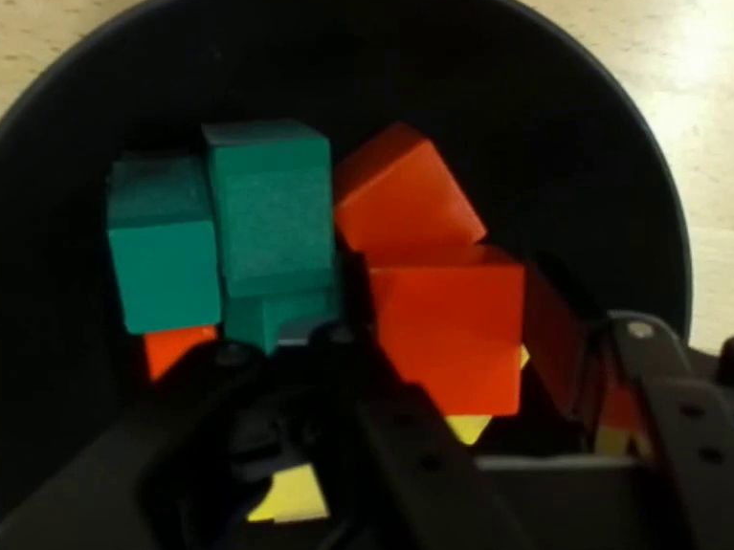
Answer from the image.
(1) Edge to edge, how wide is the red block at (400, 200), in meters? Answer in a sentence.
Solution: Side to side, the width of the red block at (400, 200) is about 0.031 m.
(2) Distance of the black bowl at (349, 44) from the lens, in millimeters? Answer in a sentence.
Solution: Relative to the camera, the black bowl at (349, 44) sits at a depth of 170 mm.
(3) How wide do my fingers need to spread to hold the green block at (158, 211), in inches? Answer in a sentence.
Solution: The green block at (158, 211) measures 0.9 in across.
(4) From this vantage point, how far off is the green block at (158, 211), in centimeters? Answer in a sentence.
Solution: The green block at (158, 211) lies at roughly 15.4 cm from the camera.
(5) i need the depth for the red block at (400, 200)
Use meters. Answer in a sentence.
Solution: The red block at (400, 200) sits 0.174 m from the camera.
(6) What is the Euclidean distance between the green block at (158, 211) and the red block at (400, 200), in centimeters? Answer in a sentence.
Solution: The distance from the green block at (158, 211) to the red block at (400, 200) is 5.9 cm.
